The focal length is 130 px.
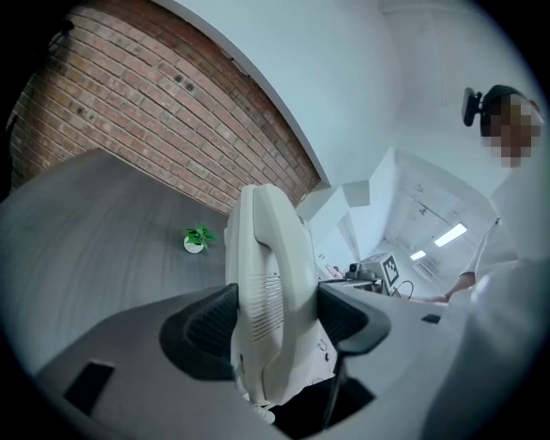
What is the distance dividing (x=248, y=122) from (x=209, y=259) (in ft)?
2.20

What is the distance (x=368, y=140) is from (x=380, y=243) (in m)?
5.20

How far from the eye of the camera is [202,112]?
438 millimetres

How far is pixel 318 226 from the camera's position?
1084mm

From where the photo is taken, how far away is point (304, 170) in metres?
0.92

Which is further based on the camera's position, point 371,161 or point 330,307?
point 371,161

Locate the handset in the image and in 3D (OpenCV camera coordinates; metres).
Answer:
(295, 292), at (0.012, 0.046, 0.076)

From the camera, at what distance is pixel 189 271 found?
306 mm

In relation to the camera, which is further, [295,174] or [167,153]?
[295,174]

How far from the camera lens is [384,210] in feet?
7.34

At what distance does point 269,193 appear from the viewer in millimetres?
98

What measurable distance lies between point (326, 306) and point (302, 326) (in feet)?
0.07

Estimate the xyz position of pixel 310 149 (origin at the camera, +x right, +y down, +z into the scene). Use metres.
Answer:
(0.209, -0.434, 0.710)

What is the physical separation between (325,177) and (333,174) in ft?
0.22

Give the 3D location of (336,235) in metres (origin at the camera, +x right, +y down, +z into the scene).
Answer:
(0.957, 0.243, 1.934)

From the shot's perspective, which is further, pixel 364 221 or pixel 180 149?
pixel 364 221

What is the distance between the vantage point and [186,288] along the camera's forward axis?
0.852 ft

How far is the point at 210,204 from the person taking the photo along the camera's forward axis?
720mm
